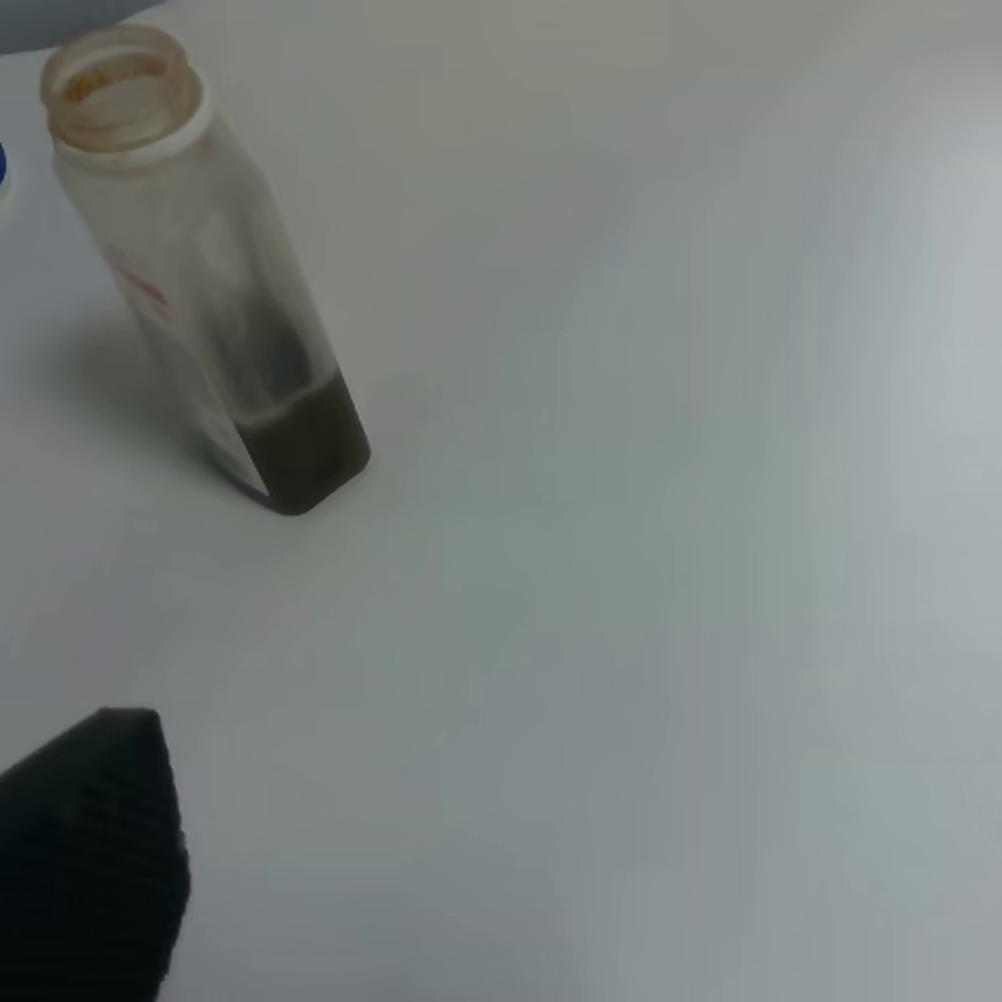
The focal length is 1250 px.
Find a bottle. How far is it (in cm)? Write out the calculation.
Location: (209, 282)
Edges: (131, 307), (285, 224)
Apparent span = √((285 - 131)² + (307 - 224)²) = 175 px
Actual span ≈ 5.1 cm
Depth = focal length × actual span / apparent span = 1250 × 5.1 / 175 = 36.4 cm
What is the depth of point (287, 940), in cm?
34.0
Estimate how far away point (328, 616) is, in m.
0.403
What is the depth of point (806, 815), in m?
0.355
